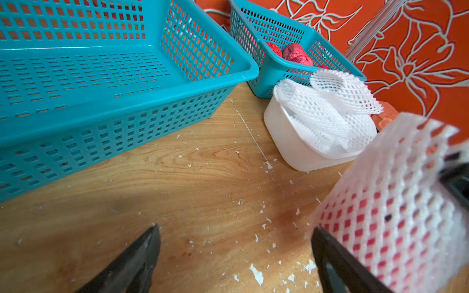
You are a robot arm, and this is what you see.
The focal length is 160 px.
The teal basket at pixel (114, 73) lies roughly 29.0 centimeters from the fingertips.
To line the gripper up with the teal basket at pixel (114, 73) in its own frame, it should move 19.0 centimeters to the left and 6.1 centimeters up.
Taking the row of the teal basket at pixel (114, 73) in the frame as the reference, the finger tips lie below it.
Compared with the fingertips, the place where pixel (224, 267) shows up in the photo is lower.
